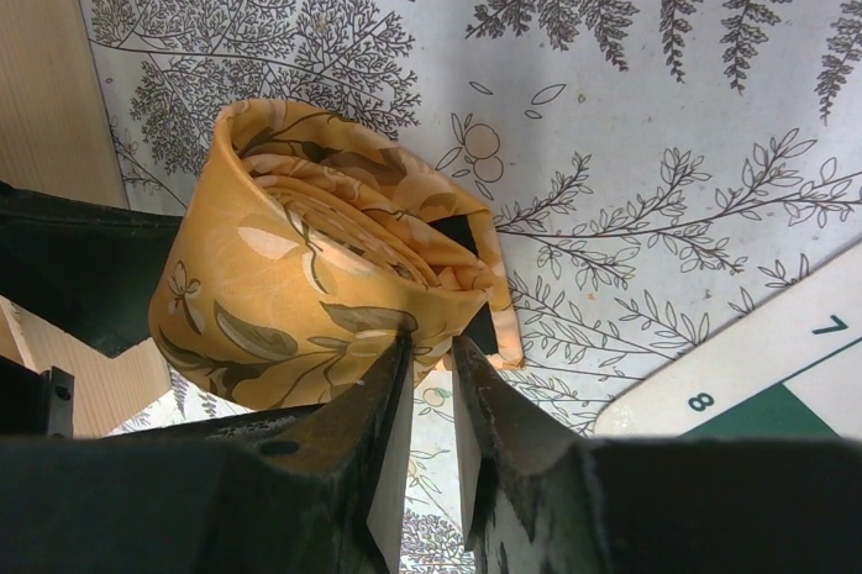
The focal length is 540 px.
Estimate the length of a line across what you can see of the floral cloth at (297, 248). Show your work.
Physical size ≈ 9.0 cm
Endpoints: (164, 273), (491, 213)
Apparent size = √((491 - 164)² + (273 - 213)²) = 332 px
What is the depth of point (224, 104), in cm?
18.0
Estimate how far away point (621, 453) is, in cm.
3.3
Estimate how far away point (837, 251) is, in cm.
12.2
